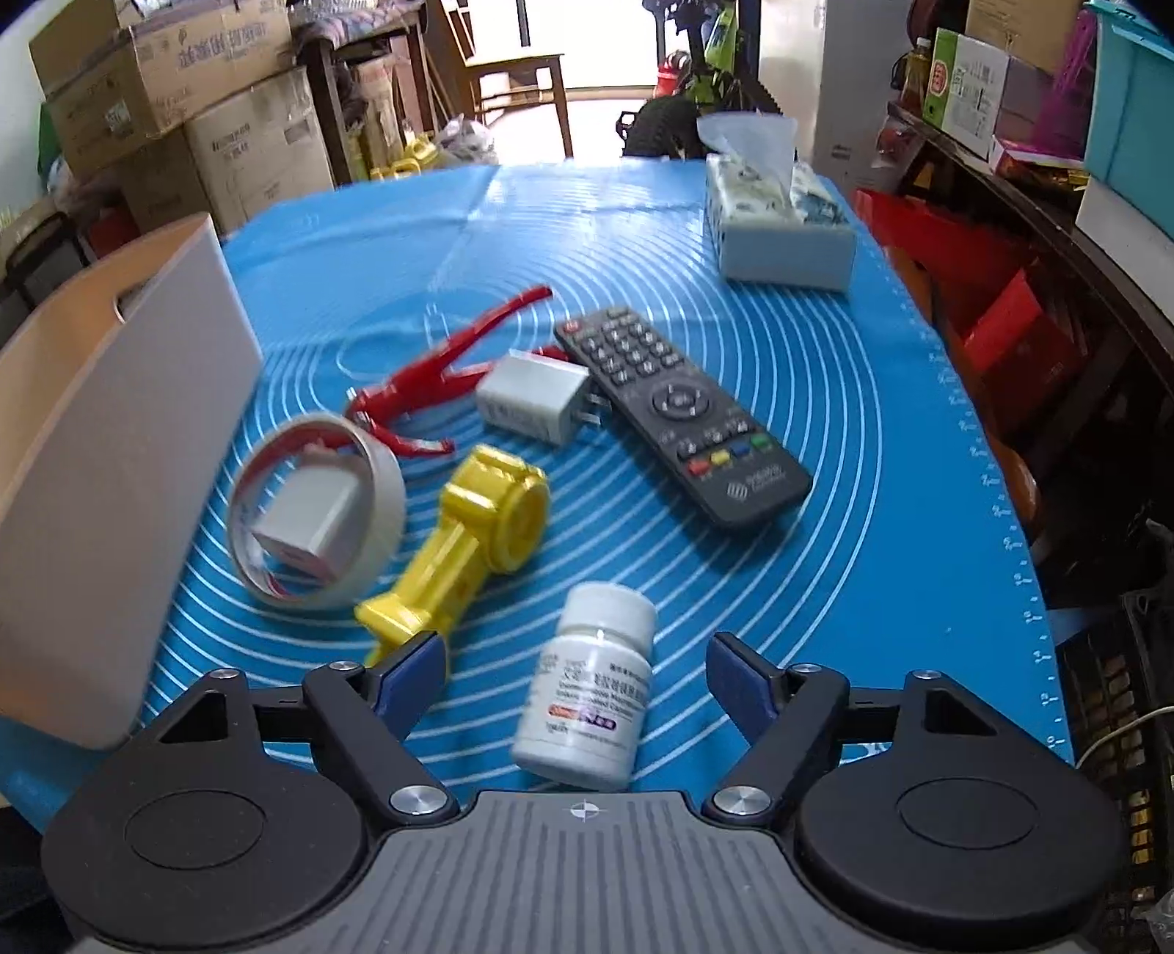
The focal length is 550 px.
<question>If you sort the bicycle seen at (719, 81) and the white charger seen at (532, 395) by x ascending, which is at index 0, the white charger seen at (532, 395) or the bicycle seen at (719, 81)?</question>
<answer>the white charger</answer>
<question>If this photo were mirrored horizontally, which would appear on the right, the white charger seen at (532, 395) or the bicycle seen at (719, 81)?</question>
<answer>the white charger</answer>
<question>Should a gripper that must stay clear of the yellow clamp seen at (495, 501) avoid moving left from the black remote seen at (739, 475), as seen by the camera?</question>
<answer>yes</answer>
